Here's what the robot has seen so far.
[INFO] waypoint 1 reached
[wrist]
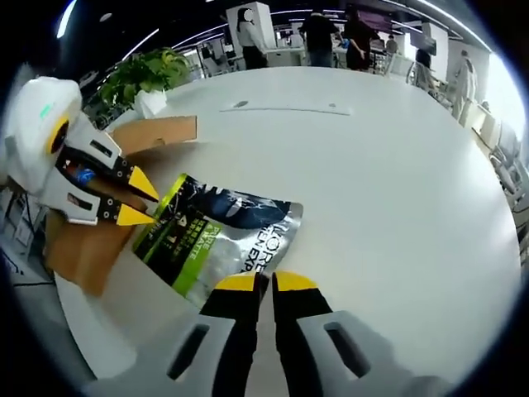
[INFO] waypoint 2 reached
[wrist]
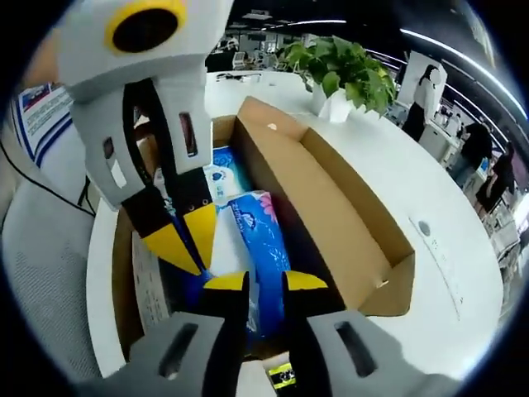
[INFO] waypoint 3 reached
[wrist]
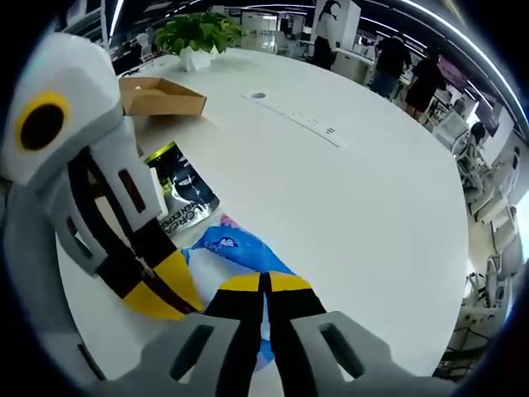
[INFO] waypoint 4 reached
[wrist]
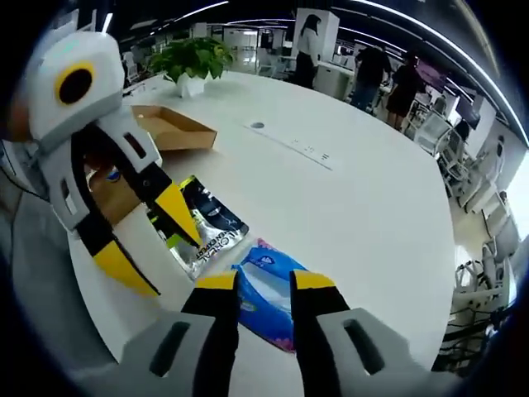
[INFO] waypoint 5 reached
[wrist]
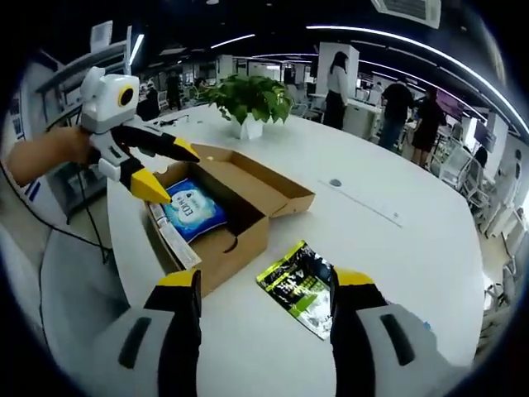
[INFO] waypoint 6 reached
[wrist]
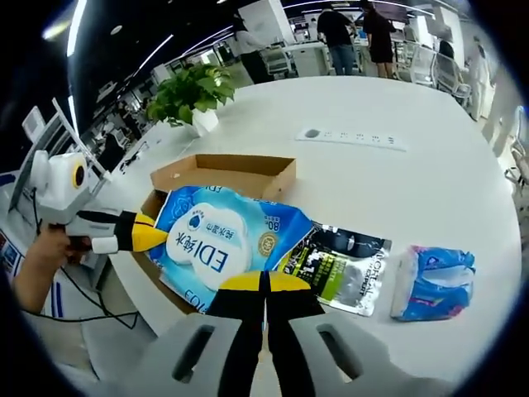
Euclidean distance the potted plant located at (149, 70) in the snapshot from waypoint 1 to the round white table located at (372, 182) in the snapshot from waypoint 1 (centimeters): 71.1
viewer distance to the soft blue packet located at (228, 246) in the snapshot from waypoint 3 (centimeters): 13.3
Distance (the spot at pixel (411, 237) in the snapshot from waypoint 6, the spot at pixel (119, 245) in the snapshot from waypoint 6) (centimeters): 39.4
